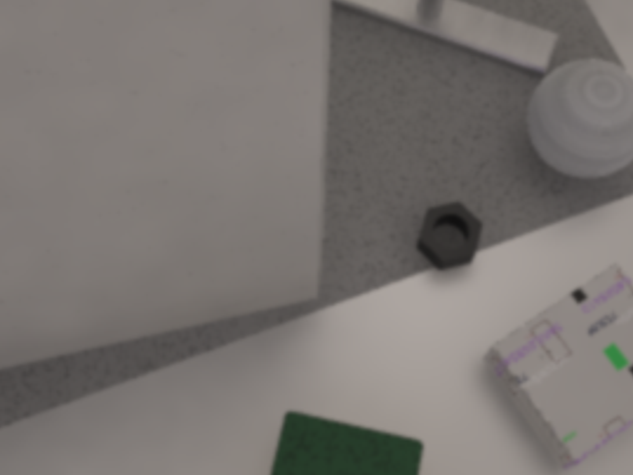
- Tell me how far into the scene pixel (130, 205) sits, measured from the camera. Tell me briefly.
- The depth is 14.0 inches.
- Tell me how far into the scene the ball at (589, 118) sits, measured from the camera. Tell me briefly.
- The depth is 19.4 inches.
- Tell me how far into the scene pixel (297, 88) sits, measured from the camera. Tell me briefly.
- The depth is 11.8 inches.
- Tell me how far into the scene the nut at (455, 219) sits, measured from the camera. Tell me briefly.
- The depth is 20.8 inches.
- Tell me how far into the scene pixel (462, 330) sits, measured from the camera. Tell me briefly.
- The depth is 20.3 inches.
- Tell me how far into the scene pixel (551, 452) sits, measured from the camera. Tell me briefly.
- The depth is 19.3 inches.
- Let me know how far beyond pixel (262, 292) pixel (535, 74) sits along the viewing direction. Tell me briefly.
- That's about 3.0 inches.
